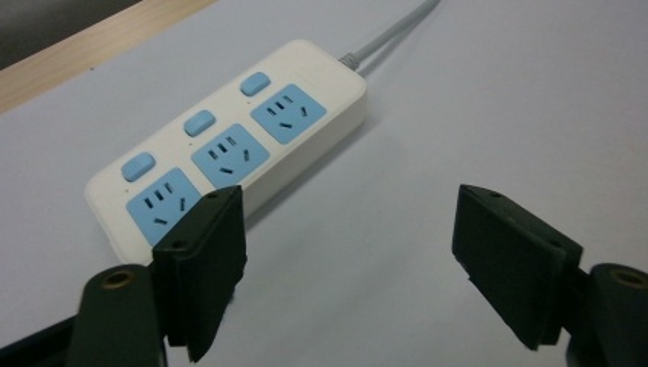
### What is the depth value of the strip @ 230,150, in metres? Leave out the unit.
0.185

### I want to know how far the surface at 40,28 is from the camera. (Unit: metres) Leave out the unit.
0.379

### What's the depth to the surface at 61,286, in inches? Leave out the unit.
7.4

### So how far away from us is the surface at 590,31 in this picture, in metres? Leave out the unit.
0.252

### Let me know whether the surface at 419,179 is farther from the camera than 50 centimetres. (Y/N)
N

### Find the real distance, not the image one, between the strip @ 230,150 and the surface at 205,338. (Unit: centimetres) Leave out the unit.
12.7

